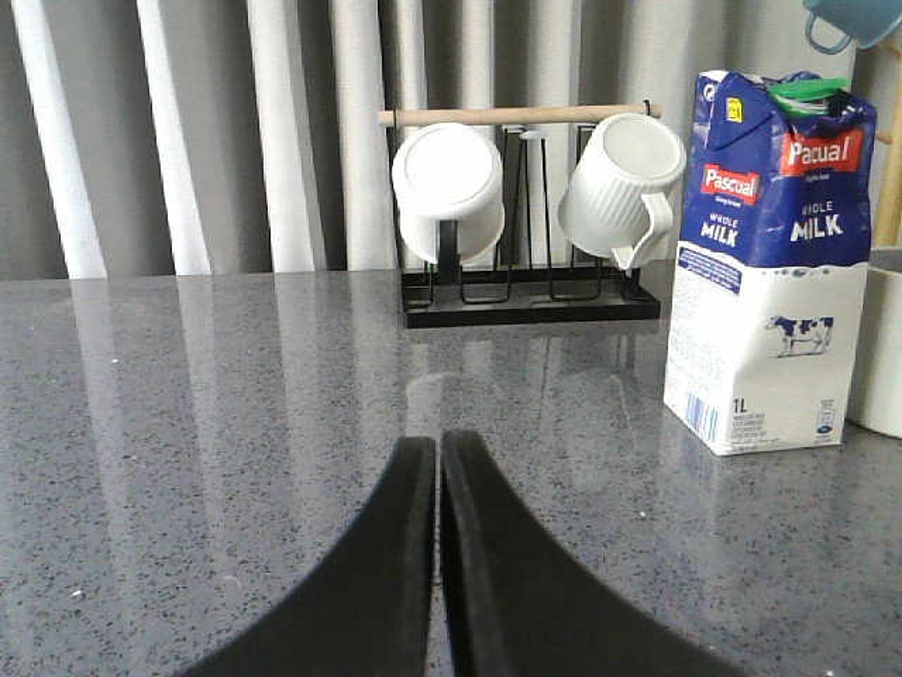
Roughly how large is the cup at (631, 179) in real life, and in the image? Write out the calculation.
Actual size ≈ 11.7 cm
Edges: (597, 255), (658, 122)
Apparent size = √((658 - 597)² + (255 - 122)²) = 146 px
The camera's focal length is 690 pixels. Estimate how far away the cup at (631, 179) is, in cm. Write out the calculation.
Distance from the camera = focal length · actual size / apparent size = 690 · 11.7 / 146 = 55.3 cm
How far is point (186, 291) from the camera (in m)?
0.702
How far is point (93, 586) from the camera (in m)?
0.295
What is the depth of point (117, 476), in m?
0.375
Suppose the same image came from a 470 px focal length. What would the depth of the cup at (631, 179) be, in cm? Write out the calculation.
Distance from the camera = focal length · actual size / apparent size = 470 · 11.7 / 146 = 37.7 cm
